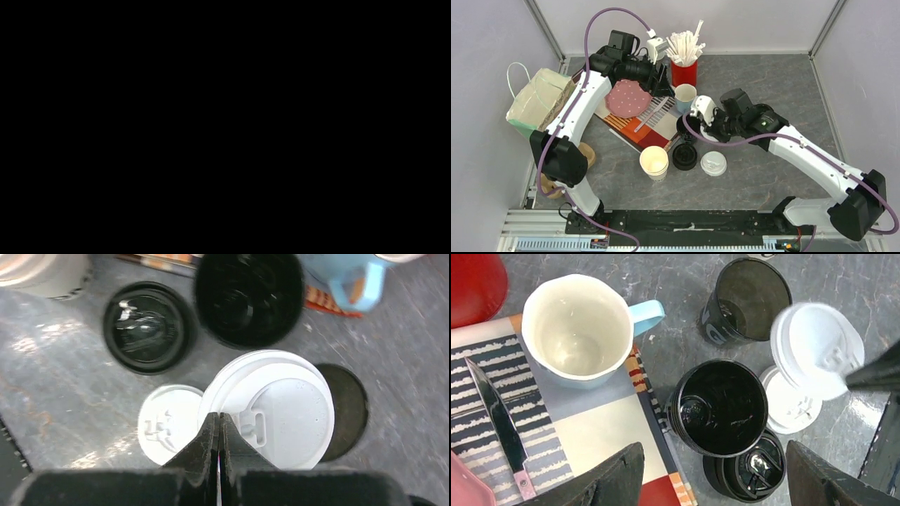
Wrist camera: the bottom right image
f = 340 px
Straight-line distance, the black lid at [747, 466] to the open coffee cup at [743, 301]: 20 centimeters.
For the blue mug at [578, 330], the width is 8 centimeters.
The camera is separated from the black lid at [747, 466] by 37 centimeters.
